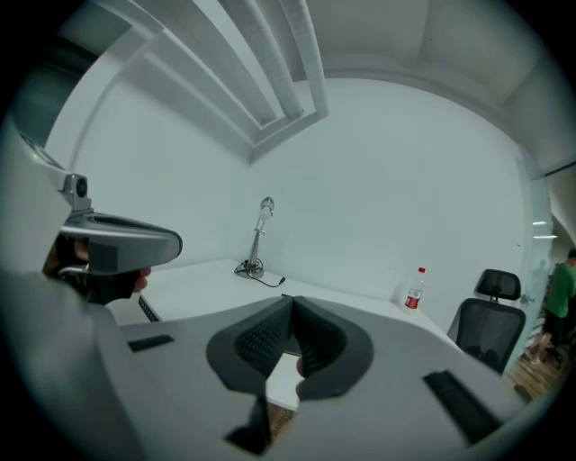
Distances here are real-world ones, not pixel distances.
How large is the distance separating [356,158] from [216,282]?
994mm

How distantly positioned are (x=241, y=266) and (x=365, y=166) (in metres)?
0.918

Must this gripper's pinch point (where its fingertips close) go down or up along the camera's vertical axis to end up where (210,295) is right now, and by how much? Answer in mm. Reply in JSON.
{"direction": "down", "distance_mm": 193}

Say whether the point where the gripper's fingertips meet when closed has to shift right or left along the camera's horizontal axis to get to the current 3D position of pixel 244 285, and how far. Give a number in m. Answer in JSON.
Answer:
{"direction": "left", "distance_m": 0.198}

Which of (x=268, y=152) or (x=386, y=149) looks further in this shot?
(x=268, y=152)

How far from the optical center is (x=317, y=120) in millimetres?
816

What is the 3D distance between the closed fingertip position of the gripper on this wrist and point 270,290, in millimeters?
534

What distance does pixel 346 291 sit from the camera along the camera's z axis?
26.60 inches

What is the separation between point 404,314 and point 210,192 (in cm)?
120.6

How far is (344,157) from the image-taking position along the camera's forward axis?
0.737m

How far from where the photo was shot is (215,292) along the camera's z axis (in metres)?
0.462

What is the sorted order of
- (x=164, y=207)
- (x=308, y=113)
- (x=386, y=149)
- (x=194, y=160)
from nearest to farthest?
1. (x=164, y=207)
2. (x=194, y=160)
3. (x=386, y=149)
4. (x=308, y=113)

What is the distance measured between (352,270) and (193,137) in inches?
43.25

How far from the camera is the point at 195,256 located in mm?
679

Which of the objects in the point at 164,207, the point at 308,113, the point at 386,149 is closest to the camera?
the point at 164,207

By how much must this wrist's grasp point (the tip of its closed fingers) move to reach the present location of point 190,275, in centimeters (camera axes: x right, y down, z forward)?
(-44.2, 16.1, 41.2)

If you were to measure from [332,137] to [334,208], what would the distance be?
0.487 metres

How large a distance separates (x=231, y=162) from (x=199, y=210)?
39.1 centimetres

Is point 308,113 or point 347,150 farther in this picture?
point 308,113

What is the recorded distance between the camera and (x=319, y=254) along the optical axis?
742mm

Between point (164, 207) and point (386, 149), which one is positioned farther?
point (386, 149)

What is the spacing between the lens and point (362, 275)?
0.656 metres

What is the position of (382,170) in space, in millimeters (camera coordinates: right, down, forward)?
(537, -334, 656)

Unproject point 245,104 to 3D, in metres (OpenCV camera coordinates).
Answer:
(-0.326, -0.916, 0.770)

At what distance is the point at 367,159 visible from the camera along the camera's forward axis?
689mm

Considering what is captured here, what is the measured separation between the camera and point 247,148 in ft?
3.007

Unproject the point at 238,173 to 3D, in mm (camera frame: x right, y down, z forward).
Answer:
(-365, -395, 893)
